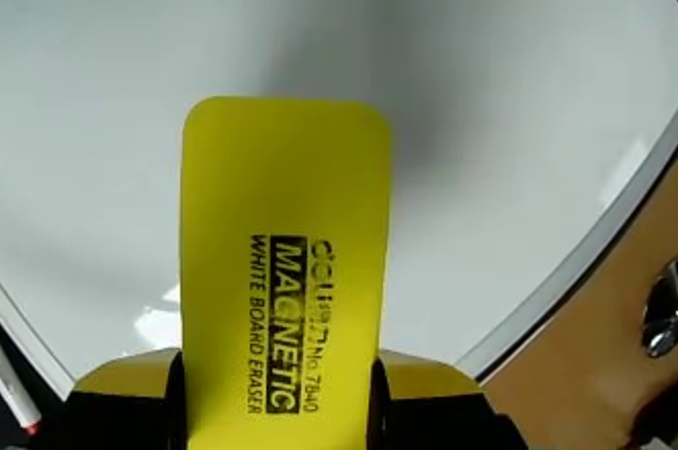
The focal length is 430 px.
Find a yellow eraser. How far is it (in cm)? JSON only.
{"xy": [281, 174], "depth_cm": 9.4}
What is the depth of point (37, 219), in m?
0.197
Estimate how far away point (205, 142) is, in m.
0.095
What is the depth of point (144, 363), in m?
0.089
